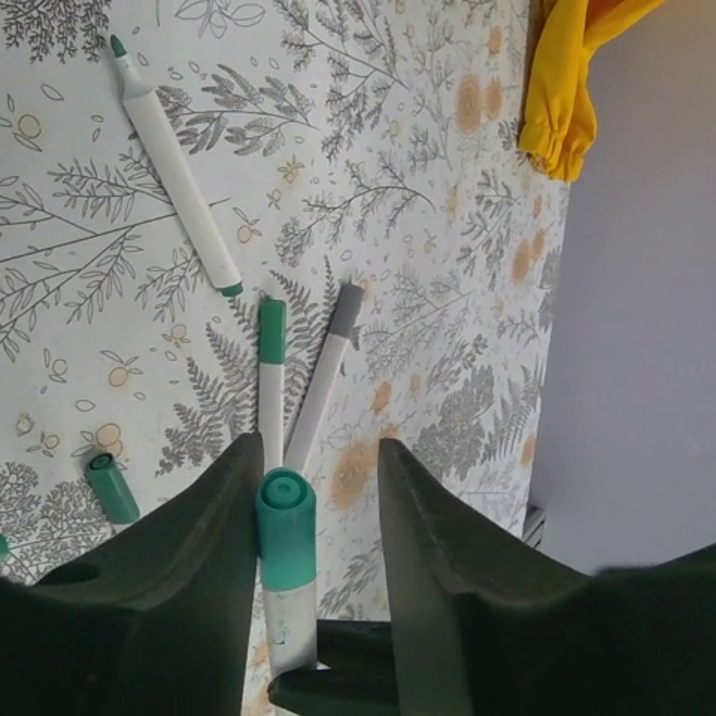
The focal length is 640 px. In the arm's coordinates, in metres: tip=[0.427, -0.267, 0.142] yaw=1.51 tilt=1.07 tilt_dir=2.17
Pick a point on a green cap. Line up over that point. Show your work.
Green cap: pixel (288, 498)
Where the gripper would land: (16, 352)
Gap right in the picture ~ -0.018 m, ignoring height (the point only appears right of the landing spot because of the viewpoint)
Gap up in the picture ~ -0.004 m
Picture right, in the arm's axes = (cos(yaw), sin(yaw)) = (cos(1.51), sin(1.51)) = (0.061, 0.998)
Picture up, in the arm's axes = (-sin(yaw), cos(yaw)) = (-0.998, 0.061)
Move = gap right * picture right + gap up * picture up = -0.018 * (0.061, 0.998) + (-0.004) * (-0.998, 0.061) = (0.003, -0.018) m
Target = tip + move = (0.427, -0.267) + (0.003, -0.018) = (0.430, -0.285) m
Distance to move = sqrt(0.003**2 + (-0.018)**2) = 0.018 m
Lined up already (within 0.02 m)? 0.018 < 0.02, so yes
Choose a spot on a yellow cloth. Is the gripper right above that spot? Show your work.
Yellow cloth: pixel (551, 96)
Where the gripper would land: (16, 352)
Gap right in the picture ~ 0.425 m
Gap up in the picture ~ 0.115 m
Picture right, in the arm's axes = (cos(yaw), sin(yaw)) = (cos(1.51), sin(1.51)) = (0.061, 0.998)
Picture up, in the arm's axes = (-sin(yaw), cos(yaw)) = (-0.998, 0.061)
Move = gap right * picture right + gap up * picture up = 0.425 * (0.061, 0.998) + 0.115 * (-0.998, 0.061) = (-0.089, 0.431) m
Target = tip + move = (0.427, -0.267) + (-0.089, 0.431) = (0.338, 0.164) m
Distance to move = sqrt((-0.089)**2 + 0.431**2) = 0.440 m
Lined up (within 0.02 m)? 0.440 >= 0.02, so no
